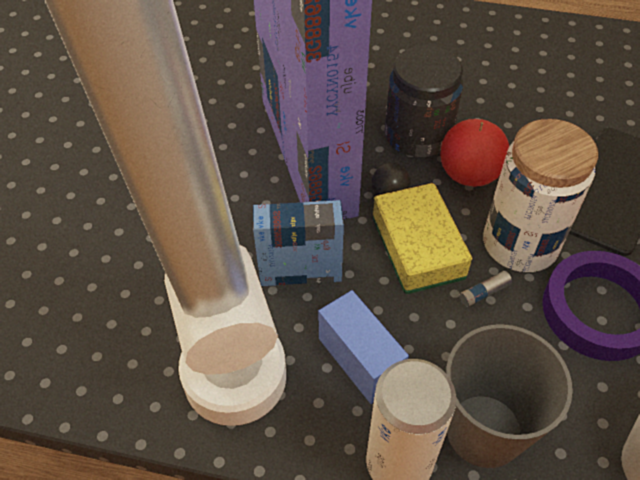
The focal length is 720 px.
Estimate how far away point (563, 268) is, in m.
0.662
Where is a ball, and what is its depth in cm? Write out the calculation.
Position in the image: (390, 179)
Opposite edges: (371, 182), (408, 173)
Apparent size = √((408 - 371)² + (182 - 173)²) = 38 px
Physical size ≈ 3.8 cm
Depth = focal length · physical size / apparent size = 720 · 3.8 / 38 = 72.0 cm
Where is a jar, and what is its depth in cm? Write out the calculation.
Position in the image: (422, 100)
Opposite edges: (418, 156), (429, 46)
Apparent size = √((429 - 418)² + (156 - 46)²) = 111 px
Physical size ≈ 11.4 cm
Depth = focal length · physical size / apparent size = 720 · 11.4 / 111 = 73.9 cm
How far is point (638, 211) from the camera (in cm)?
72.1
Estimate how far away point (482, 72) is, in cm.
85.9
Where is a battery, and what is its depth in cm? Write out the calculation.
Position in the image: (485, 288)
Opposite edges: (461, 301), (509, 276)
Apparent size = √((509 - 461)² + (301 - 276)²) = 54 px
Physical size ≈ 5.2 cm
Depth = focal length · physical size / apparent size = 720 · 5.2 / 54 = 69.3 cm
